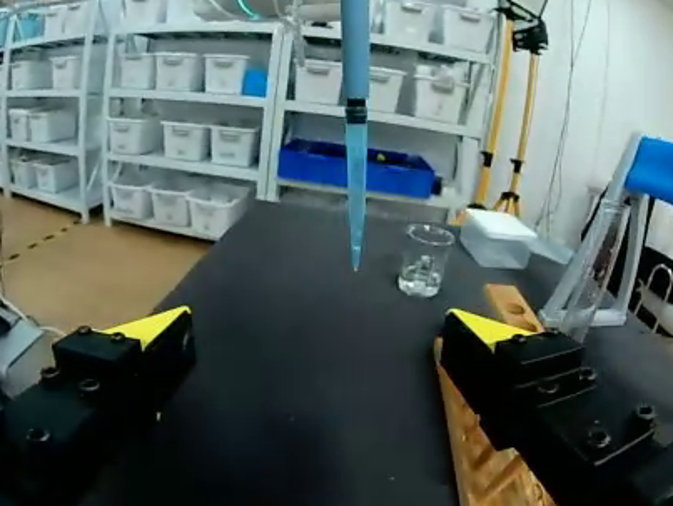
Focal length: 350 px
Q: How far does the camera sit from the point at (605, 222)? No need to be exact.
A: Roughly 16 centimeters from the viewpoint.
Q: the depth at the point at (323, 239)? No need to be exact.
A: 61 centimeters, roughly.
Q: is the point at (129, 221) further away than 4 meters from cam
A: no
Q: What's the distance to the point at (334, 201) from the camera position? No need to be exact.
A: I'd estimate 222 centimeters.
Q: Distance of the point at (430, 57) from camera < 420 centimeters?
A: yes
